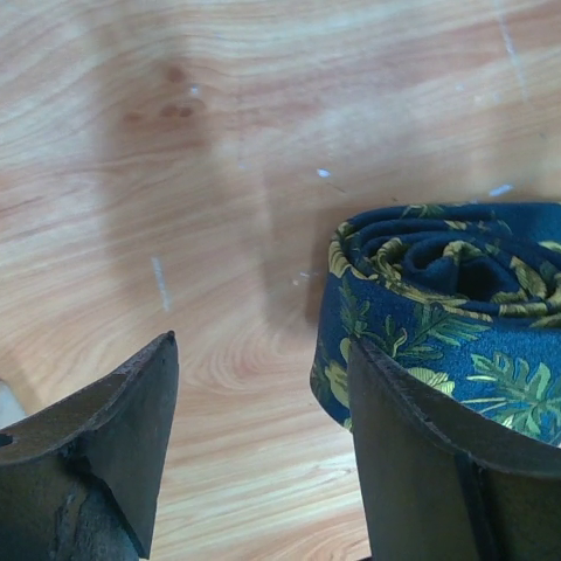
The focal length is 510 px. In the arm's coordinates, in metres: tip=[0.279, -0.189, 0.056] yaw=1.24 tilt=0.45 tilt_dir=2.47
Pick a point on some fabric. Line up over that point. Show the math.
Fabric: at (486, 291)
Where the gripper would land: (243, 275)
Offset right in the picture ≈ 0.066 m
Offset up in the picture ≈ 0.015 m (as if seen from straight overhead; perspective puts the point's pixel below the landing spot)
Picture right, in the arm's axes = (cos(yaw), sin(yaw)) = (cos(1.24), sin(1.24)) = (0.325, 0.946)
Picture up, in the arm's axes = (-sin(yaw), cos(yaw)) = (-0.946, 0.325)
Move = offset right · picture right + offset up · picture up = 0.066 · (0.325, 0.946) + 0.015 · (-0.946, 0.325) = (0.007, 0.067) m
Goal = tip + move = (0.279, -0.189) + (0.007, 0.067) = (0.286, -0.122) m
Length of the move = √(0.007² + 0.067²) = 0.067 m
Lined up to begin with (within 0.02 m)? 0.067 ≥ 0.02, so no
